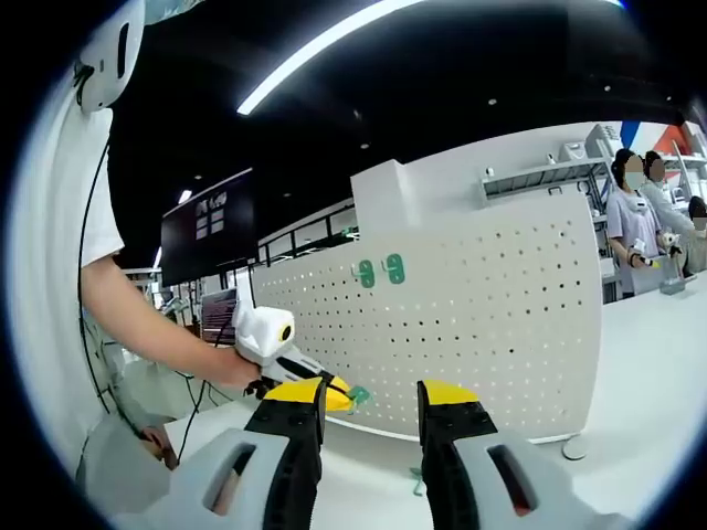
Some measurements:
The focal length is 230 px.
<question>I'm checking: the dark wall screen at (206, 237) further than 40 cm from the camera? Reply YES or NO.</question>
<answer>YES</answer>
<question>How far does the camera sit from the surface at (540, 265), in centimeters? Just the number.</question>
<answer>24</answer>
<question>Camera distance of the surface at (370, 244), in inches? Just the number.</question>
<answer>15</answer>
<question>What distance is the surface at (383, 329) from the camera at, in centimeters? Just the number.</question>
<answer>37</answer>
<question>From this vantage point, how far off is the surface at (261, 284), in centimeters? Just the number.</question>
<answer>55</answer>
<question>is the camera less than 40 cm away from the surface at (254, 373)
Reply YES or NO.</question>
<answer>YES</answer>
